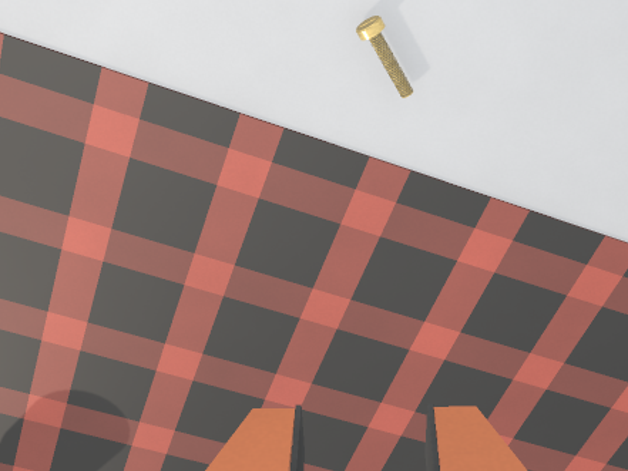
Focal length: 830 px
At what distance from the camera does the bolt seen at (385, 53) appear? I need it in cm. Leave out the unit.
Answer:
22.3
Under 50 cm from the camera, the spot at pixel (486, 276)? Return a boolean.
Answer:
true
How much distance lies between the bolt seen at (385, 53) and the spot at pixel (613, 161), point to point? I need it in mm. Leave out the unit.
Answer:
78
